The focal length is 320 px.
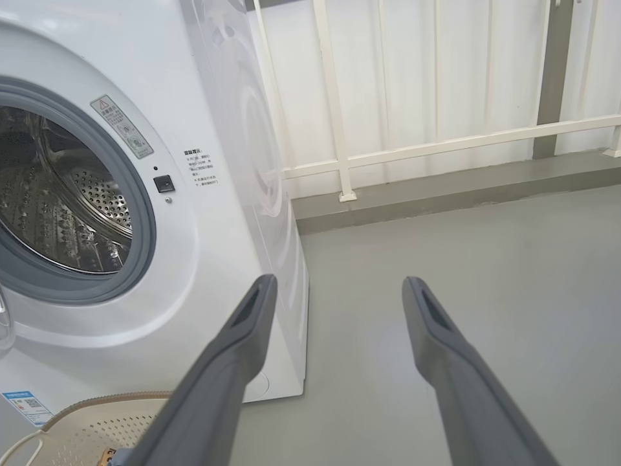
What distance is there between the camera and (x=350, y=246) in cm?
109.7

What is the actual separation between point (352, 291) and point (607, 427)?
1.874ft

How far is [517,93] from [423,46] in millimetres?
378

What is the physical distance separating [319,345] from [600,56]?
129.5 cm

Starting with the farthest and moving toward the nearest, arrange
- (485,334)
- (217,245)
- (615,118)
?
(615,118), (485,334), (217,245)

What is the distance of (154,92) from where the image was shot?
35.7 centimetres

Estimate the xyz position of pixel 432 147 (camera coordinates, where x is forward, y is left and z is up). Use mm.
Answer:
(1148, -449, 316)

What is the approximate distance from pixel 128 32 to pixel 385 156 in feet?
3.142

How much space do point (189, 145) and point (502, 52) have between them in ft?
3.661

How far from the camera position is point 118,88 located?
363mm

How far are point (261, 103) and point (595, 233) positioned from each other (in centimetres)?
101.1

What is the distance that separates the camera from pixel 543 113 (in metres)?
1.070

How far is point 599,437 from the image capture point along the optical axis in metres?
0.432

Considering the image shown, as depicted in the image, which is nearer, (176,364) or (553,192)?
(176,364)

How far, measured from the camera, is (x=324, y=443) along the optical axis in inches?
20.77

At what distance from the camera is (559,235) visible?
0.909 metres

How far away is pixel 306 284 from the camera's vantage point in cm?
85.7

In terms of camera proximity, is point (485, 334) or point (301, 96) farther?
point (301, 96)

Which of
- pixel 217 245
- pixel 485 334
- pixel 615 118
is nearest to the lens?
pixel 217 245

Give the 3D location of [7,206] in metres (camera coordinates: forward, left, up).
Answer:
(0.529, 0.498, 0.044)

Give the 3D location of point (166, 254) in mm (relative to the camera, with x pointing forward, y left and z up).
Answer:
(472, 208, -32)

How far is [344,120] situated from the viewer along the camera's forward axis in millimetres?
1136

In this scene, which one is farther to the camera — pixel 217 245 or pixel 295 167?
pixel 295 167
